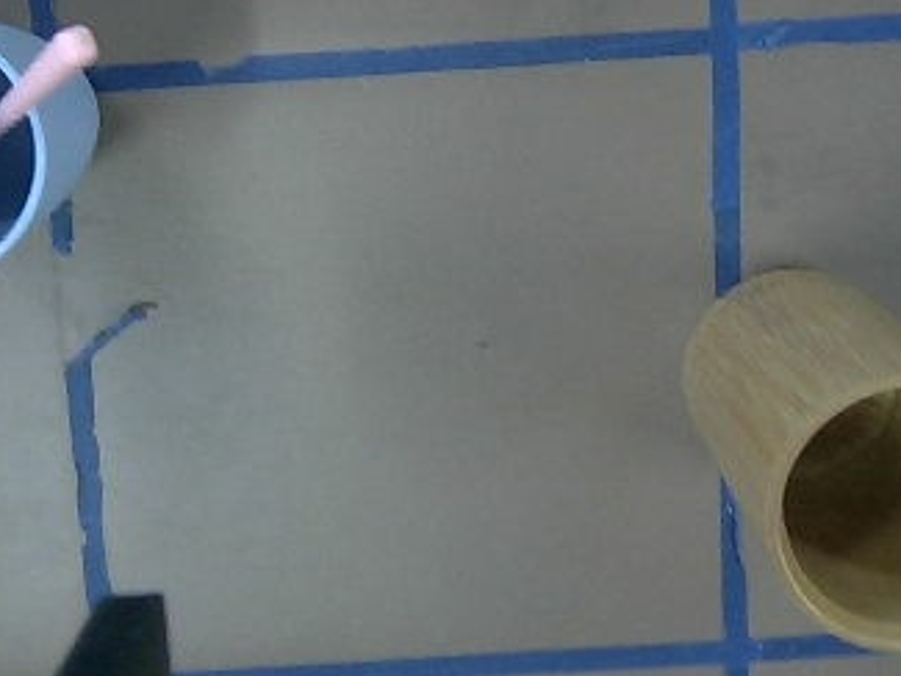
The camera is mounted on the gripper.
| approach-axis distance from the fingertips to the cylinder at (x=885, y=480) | 28.0 cm |
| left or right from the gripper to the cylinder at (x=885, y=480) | Right |
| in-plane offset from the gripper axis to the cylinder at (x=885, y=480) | Right by 13.6 cm, down by 8.8 cm |
